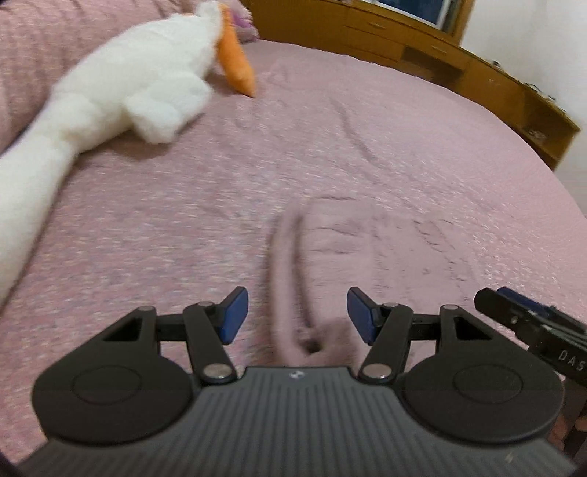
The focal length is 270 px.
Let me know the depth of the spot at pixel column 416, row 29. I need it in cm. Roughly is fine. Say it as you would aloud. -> one hundred sixty-six centimetres
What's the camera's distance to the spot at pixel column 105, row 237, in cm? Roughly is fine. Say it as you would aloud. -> twenty-five centimetres
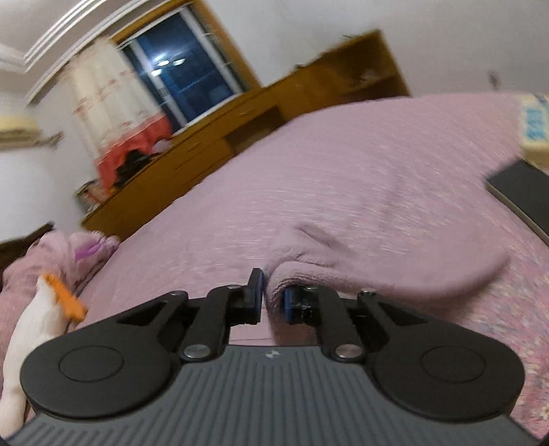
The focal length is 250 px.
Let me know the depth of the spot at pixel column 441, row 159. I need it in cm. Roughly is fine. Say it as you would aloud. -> twenty-eight centimetres
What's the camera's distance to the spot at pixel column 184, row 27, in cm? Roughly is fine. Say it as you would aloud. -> two hundred thirty centimetres
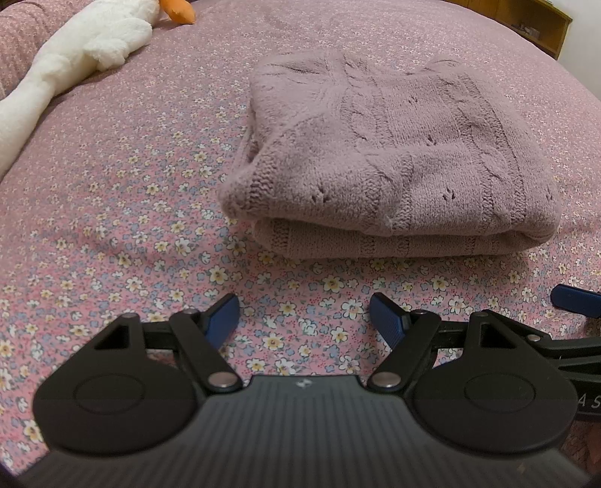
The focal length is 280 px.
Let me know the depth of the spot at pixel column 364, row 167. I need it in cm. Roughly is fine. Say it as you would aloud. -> eleven centimetres
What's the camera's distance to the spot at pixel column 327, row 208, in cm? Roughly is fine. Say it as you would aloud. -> eleven centimetres
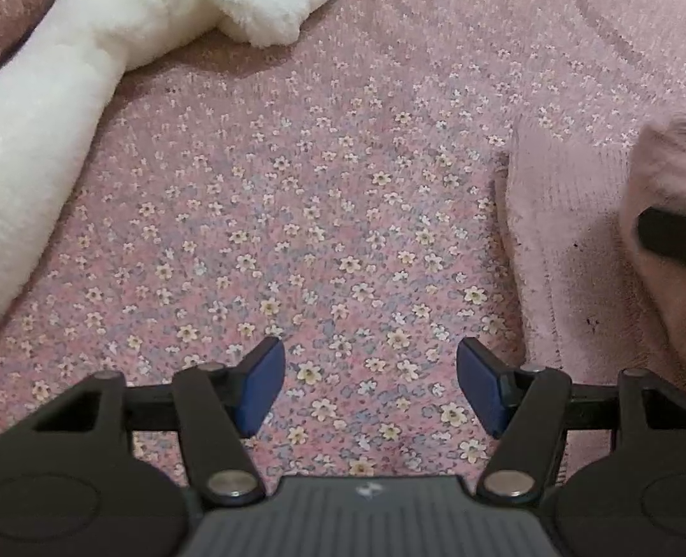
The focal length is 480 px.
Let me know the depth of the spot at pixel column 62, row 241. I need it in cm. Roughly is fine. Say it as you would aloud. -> twenty-eight centimetres
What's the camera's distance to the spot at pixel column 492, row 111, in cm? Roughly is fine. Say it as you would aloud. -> thirty-three centimetres
